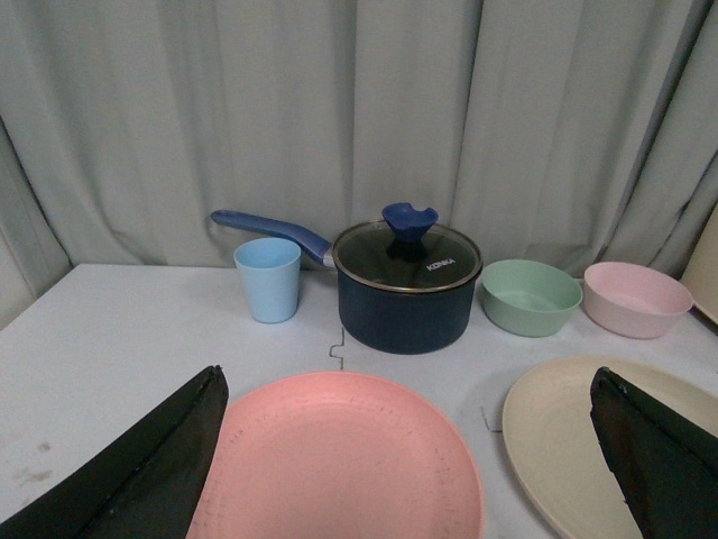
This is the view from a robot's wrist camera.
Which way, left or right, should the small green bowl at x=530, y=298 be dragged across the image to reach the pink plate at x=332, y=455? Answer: left
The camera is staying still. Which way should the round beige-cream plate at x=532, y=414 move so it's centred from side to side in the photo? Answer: left
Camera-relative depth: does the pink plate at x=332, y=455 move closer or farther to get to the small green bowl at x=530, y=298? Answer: farther
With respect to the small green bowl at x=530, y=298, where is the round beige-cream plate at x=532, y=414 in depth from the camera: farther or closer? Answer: closer
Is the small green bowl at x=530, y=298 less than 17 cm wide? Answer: yes
